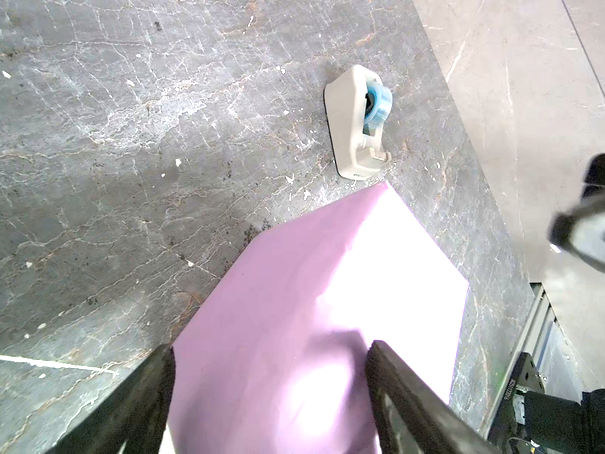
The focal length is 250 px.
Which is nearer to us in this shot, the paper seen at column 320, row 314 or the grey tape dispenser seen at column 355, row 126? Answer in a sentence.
The paper is closer to the camera.
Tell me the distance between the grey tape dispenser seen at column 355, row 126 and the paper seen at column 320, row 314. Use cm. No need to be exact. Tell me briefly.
Best guess: 25 centimetres.
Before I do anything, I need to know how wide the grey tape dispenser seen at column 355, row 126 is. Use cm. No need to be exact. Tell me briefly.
Roughly 7 centimetres.
